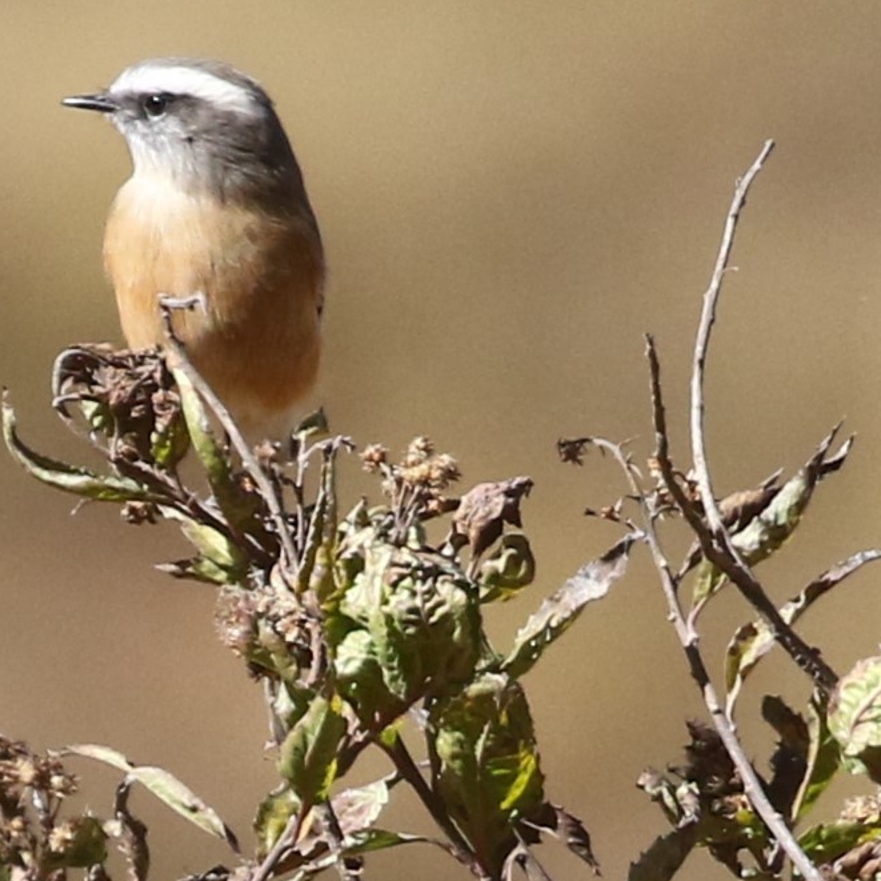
Prompt: Estimate how far the thin twig at (700, 457) lies from the green leaf at (487, 763) in the physical scene. I need it in centimeters.
Response: 6.2 cm

Prompt: How wide does the curled leaf at (163, 789) measure? I need it in centimeters.
Response: Best guess: 0.5 cm.

Prompt: distance camera the thin twig at (700, 457)
I need it in centimeters.
Response: The camera is 51.2 cm from the thin twig at (700, 457).

